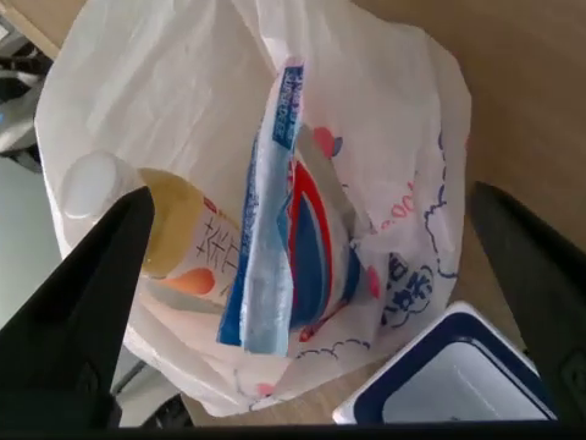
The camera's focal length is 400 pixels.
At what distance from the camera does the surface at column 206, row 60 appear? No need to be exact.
269 mm
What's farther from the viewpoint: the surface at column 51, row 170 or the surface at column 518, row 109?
the surface at column 518, row 109
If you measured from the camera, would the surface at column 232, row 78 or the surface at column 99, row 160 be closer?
the surface at column 99, row 160
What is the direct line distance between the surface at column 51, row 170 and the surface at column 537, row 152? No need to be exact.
342 mm
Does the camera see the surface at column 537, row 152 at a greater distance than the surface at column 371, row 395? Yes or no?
yes
